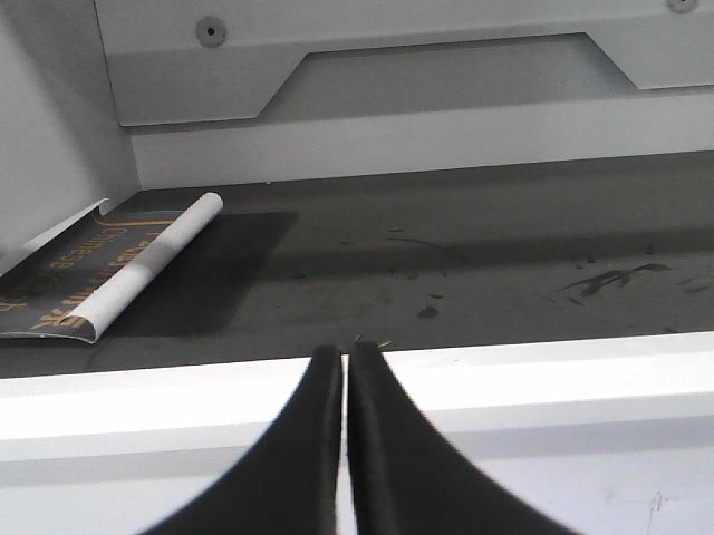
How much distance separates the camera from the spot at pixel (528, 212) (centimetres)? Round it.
78 centimetres

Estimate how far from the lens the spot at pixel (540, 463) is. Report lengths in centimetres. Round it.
38 centimetres

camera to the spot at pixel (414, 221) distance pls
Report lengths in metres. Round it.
0.79 metres

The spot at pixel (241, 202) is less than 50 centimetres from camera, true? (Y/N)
N

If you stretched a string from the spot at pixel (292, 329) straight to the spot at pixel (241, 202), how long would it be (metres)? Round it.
0.51 metres

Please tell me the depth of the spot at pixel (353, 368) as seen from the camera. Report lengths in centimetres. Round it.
10 centimetres

